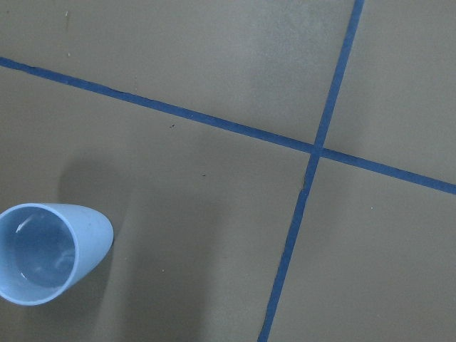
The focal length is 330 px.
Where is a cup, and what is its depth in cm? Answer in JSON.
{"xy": [53, 244], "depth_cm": 33.8}
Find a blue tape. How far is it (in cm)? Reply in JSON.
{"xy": [278, 139], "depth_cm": 35.9}
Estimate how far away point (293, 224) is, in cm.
35.6
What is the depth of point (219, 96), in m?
0.363
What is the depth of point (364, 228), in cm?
35.3
